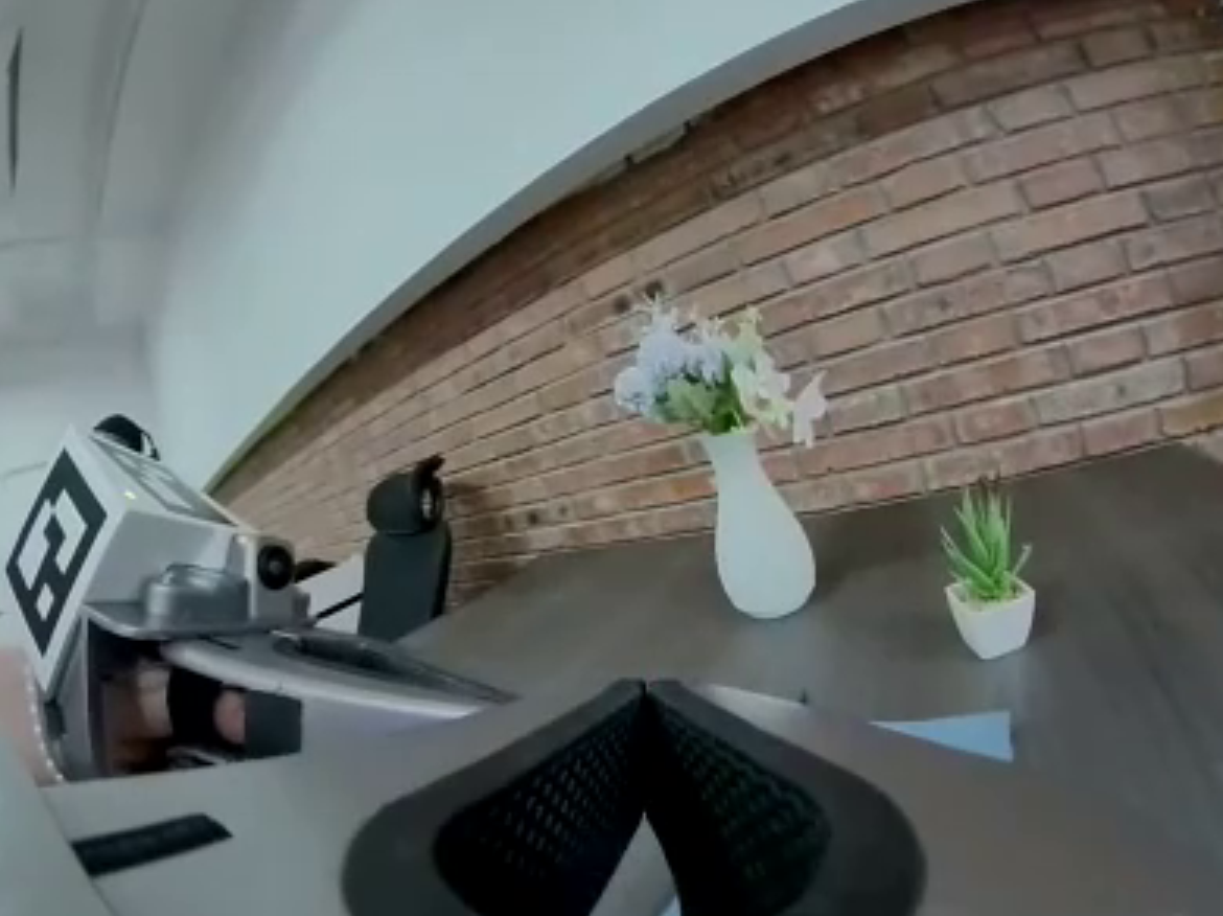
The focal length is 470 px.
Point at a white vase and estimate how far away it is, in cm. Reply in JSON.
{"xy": [766, 563], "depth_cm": 47.6}
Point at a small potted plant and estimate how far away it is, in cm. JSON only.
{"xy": [989, 594], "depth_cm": 30.0}
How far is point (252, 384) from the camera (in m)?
1.556
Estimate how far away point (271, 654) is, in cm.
10.8
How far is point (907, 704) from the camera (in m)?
0.292
